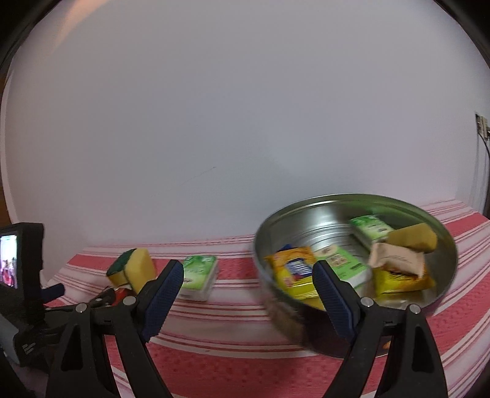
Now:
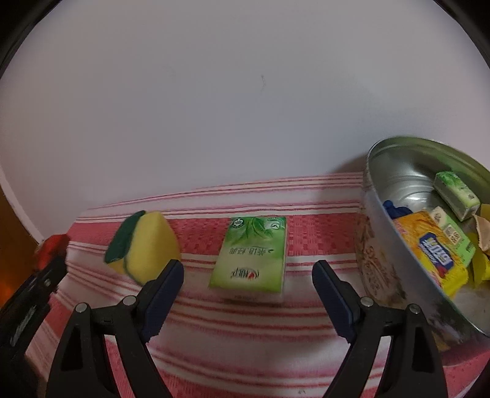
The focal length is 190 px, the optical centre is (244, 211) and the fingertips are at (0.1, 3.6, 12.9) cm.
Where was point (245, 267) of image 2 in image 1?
[187, 277]
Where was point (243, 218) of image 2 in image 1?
[191, 256]
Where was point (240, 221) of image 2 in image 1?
[190, 258]
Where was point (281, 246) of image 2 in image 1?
[208, 269]
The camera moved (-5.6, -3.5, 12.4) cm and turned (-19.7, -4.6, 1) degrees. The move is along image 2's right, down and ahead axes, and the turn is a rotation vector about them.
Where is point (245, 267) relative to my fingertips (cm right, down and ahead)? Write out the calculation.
In image 1: (187, 277)
Lens distortion: too large to triangulate
Estimated depth ≈ 13.0 cm
Right of the camera = (x - centre x) · depth / focal length = (245 - 244) · 13.0 / 190 = 0.1 cm
Down from the camera = (y - centre y) · depth / focal length = (267 - 211) · 13.0 / 190 = 3.8 cm
From the fingertips = (right, down, depth) - fingertips = (0.1, 3.8, 13.0) - (0.1, 3.6, 12.9) = (0.0, 0.2, 0.1) cm
Between the fingers? yes
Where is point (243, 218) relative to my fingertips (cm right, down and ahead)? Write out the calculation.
In image 1: (191, 256)
Lens distortion: small
Corrected for the turn = (191, 256) rotated by (19.7, 4.6, -1) degrees = (208, 190)
Disparity in x = 208 - 243 = -35 px
Pixels from centre = 208 - 244 = -36 px
Depth = (focal length · move right - pixels from centre · move ahead) / disparity = (190 · (-5.6) - (-36) · 12.4) / (-35) = (-1064 - (-446.4)) / (-35) = -617.6 / (-35) = 17.6 cm
Right of the camera = (x - centre x) · depth / focal length = (243 - 244) · 17.6 / 190 = -0.1 cm
Down from the camera = (y - centre y) · depth / focal length = (218 - 211) · 17.6 / 190 = 0.6 cm
From the fingertips = (right, down, depth) - fingertips = (-0.1, 0.6, 17.6) - (0.1, 3.6, 12.9) = (-0.2, -3.0, 4.7) cm
Between the fingers? no
